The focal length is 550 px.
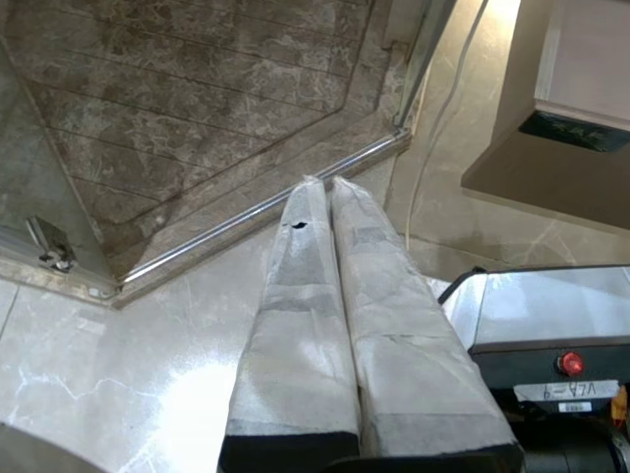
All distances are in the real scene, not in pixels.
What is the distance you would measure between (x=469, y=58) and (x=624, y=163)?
0.498 m

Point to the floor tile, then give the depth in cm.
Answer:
(77, 384), 83.1 cm

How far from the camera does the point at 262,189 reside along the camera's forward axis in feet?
2.916

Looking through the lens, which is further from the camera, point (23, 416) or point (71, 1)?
point (71, 1)

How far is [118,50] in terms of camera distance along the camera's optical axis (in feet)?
3.126

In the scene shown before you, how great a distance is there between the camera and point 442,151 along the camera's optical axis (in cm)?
95.2

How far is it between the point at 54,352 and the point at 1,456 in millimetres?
168

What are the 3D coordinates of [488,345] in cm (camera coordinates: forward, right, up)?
(64.2, 19.6, -12.4)

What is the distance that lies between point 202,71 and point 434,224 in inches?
18.92

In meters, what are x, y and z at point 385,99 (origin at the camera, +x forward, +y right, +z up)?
(0.936, 0.117, 0.234)

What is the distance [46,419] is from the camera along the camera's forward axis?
2.681ft

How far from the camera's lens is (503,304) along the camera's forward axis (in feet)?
2.153

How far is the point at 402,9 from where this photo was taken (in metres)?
0.873

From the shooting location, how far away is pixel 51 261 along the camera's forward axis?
0.602 m

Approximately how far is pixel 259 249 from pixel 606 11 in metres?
0.592

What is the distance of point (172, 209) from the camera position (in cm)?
88.9

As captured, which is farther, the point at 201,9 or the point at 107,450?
the point at 201,9

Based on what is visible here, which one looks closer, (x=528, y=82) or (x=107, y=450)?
(x=528, y=82)
